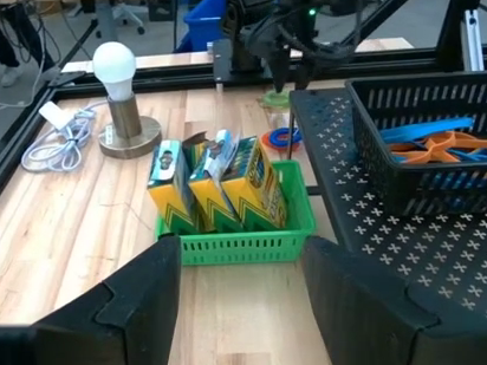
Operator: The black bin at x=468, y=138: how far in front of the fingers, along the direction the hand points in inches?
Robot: roughly 7.0 inches
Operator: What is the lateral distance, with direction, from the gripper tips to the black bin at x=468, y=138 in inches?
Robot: right 7.1 inches
